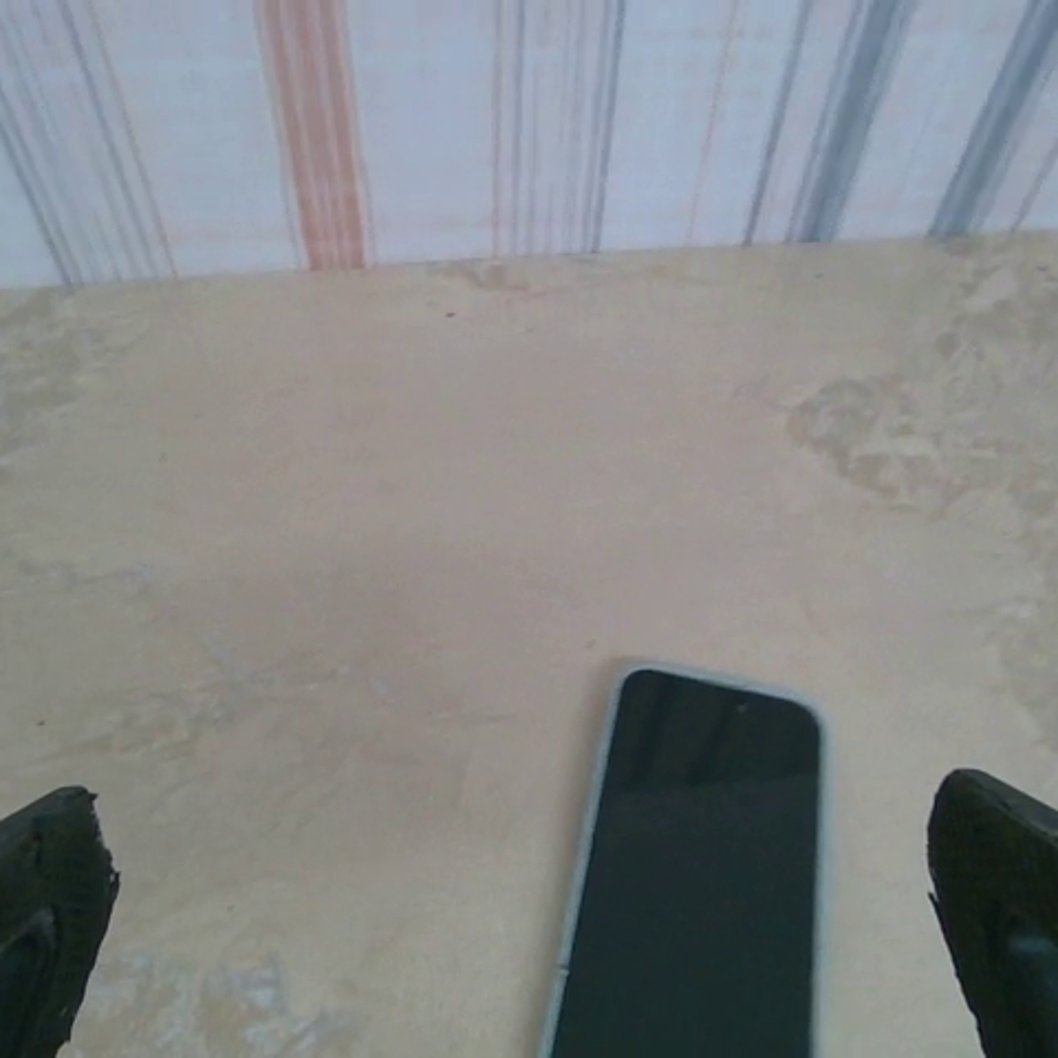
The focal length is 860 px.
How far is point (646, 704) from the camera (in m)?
0.296
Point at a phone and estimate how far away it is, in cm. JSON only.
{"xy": [691, 920], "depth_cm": 25.3}
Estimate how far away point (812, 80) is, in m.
0.417
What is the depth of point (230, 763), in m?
0.289
